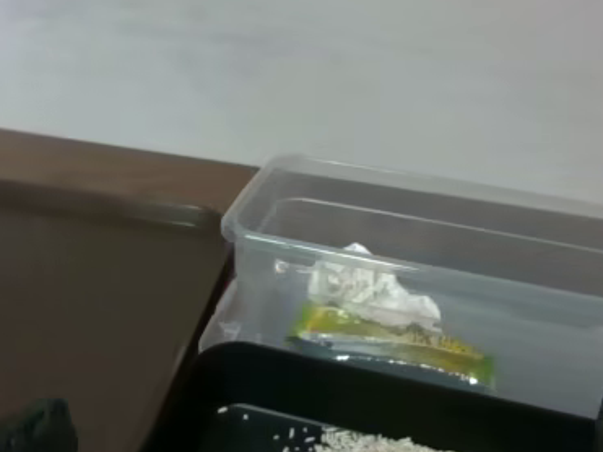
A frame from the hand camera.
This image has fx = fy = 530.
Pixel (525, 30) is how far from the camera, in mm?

508 mm

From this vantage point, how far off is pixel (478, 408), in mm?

274 mm

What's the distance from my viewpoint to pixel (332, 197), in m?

0.377 m

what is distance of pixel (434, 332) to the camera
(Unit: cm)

34.5 cm

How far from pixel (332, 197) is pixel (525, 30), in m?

0.291 m

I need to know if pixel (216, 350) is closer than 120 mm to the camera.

no

